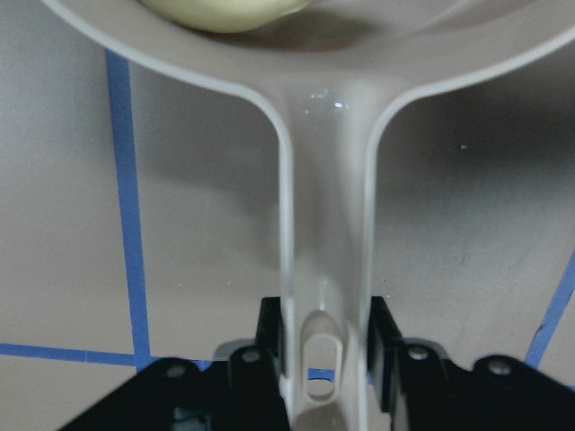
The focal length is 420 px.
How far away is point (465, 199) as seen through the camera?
0.681 ft

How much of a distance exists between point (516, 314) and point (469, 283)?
0.038 m

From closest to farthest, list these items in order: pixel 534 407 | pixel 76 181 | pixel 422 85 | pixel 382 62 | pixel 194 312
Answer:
pixel 534 407 < pixel 422 85 < pixel 382 62 < pixel 76 181 < pixel 194 312

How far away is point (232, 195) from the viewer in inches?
8.16

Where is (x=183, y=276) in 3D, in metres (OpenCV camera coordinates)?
(-0.060, 0.034, 0.228)

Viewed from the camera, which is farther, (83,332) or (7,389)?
(7,389)

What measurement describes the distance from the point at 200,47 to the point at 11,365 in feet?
0.750

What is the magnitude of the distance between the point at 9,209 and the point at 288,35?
163 mm

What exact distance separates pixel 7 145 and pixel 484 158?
0.737ft

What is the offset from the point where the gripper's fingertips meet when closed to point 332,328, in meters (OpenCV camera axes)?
(0.003, 0.005, 0.000)

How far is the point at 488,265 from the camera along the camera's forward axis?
0.735ft

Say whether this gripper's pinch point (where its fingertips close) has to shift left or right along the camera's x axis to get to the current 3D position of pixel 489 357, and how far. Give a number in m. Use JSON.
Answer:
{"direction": "right", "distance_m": 0.038}

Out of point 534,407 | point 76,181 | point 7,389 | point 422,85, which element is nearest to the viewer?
point 534,407

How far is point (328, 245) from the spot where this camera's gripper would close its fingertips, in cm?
2.7

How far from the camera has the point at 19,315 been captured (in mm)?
241

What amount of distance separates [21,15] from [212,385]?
170mm

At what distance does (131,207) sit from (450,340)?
7.61 inches

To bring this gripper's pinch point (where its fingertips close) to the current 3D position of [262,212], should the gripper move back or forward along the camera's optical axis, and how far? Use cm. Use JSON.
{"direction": "forward", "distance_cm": 5.2}

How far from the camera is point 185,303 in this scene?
0.236 metres

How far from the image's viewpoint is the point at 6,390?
0.267 meters

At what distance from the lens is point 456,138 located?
194mm

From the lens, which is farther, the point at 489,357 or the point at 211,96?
the point at 211,96

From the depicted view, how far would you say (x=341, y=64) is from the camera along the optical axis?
7.18 inches

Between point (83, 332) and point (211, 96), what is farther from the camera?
point (83, 332)

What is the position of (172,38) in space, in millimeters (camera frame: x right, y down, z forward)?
(-49, -70, 167)

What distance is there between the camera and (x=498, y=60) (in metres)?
0.151

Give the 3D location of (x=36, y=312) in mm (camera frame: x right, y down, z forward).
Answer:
(-148, 57, 240)
